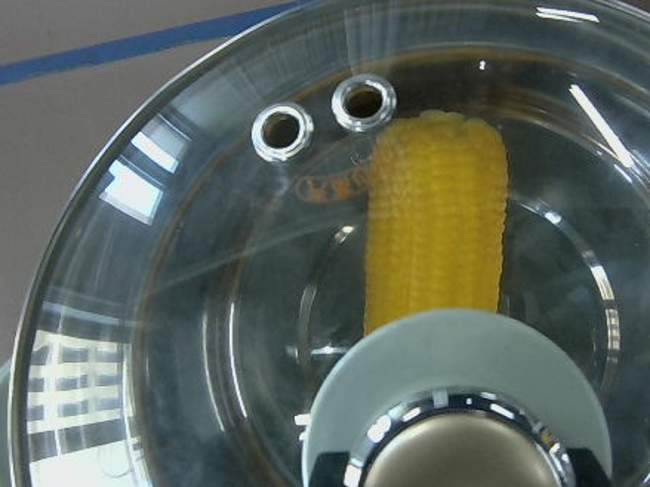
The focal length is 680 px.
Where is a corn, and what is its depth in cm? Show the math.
Position in the image: (439, 162)
Edges: (367, 220), (502, 225)
Size in the image = sqrt((502 - 367)^2 + (225 - 220)^2) = 135 px
Actual size: about 4.7 cm
Depth = focal length * actual size / size in the image = 680 * 4.7 / 135 = 23.7 cm
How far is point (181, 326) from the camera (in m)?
0.24
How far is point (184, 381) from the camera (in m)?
0.24
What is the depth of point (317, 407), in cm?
16.2
